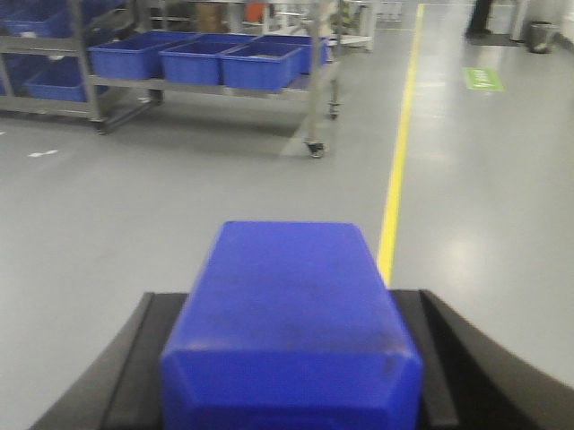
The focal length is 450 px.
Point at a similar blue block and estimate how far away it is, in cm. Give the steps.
Pixel: (290, 339)
Edge pixels: (174, 326), (404, 326)
Apparent size = 404 - 174 = 230 px
True size ≈ 4.1 cm
Distance from the camera = focal length × true size / apparent size = 450 × 4.1 / 230 = 8.0 cm
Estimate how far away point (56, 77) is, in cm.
318.5
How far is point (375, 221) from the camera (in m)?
2.015
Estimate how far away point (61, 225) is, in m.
2.055
